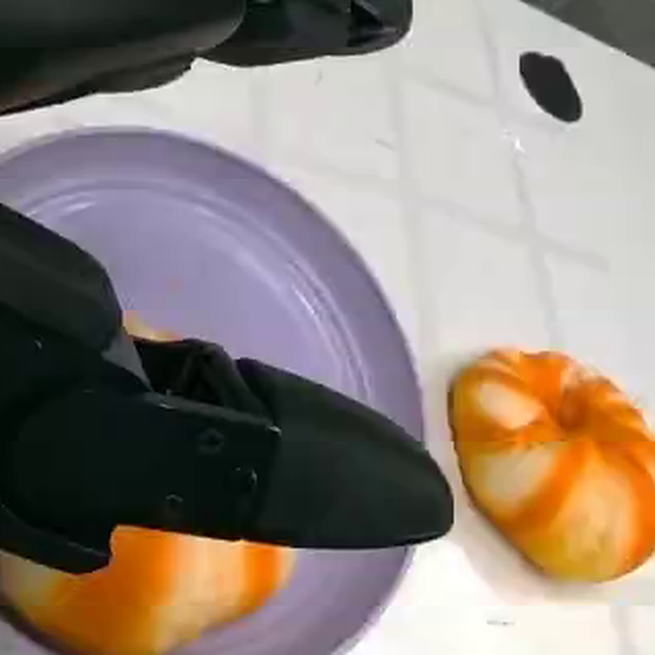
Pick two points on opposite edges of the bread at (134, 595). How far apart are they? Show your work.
Actual span ≈ 8.1 cm
Opposite edges: (1, 595), (276, 595)
Apparent span = 276 - 1 = 275 px
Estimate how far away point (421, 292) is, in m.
0.39
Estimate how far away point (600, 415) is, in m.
0.35
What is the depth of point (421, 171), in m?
0.43
